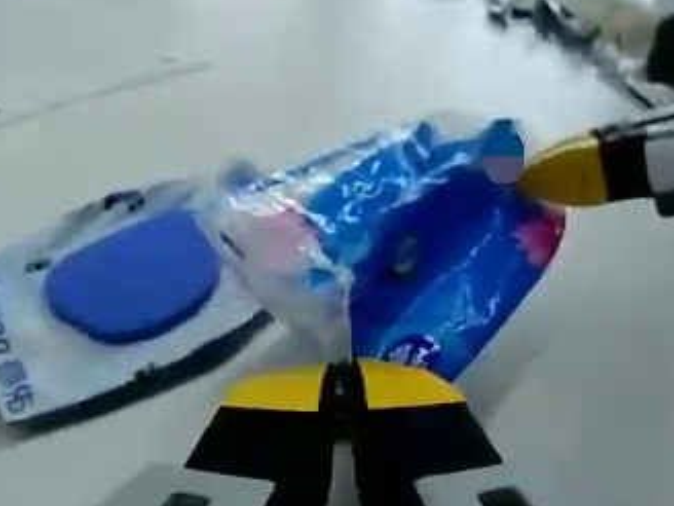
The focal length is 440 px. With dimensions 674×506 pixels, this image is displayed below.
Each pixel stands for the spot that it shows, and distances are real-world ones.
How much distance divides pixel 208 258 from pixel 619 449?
27.7cm

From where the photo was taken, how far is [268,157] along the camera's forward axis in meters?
0.34

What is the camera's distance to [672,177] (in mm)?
133

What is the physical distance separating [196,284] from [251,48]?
355 mm

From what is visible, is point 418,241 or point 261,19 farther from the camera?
point 261,19

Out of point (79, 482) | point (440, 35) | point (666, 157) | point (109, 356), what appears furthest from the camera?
point (440, 35)

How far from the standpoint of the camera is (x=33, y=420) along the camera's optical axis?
164mm

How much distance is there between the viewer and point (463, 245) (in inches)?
6.26

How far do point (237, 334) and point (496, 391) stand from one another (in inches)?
5.81

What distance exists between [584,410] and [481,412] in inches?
2.91

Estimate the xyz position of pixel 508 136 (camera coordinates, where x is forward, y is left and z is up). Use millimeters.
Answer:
(179, -77, 49)

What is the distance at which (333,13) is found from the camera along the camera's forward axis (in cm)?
62.0

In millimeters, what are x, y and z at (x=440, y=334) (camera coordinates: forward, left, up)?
(139, -34, -27)

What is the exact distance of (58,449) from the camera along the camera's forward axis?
0.524 feet

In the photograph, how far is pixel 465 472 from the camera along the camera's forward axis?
0.07 meters

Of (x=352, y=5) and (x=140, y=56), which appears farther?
(x=352, y=5)

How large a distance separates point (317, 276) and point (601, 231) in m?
0.34

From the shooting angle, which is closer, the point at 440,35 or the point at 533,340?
the point at 533,340

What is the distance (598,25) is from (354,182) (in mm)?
1370

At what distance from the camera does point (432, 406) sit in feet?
0.30

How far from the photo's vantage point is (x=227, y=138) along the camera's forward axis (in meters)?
0.34

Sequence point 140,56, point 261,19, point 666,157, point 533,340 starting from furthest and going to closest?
point 261,19
point 140,56
point 533,340
point 666,157

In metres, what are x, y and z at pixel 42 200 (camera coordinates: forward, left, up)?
(0.254, 0.206, 0.028)
